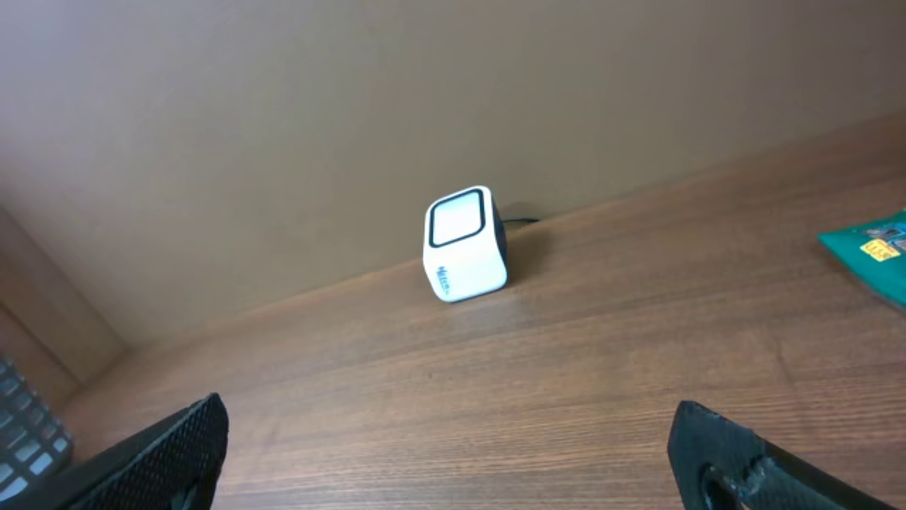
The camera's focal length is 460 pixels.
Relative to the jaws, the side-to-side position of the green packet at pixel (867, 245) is 29.5 cm right.
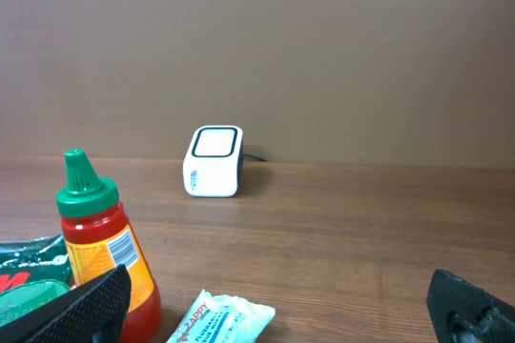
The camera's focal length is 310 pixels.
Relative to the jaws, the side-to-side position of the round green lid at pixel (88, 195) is 13.8 cm left.
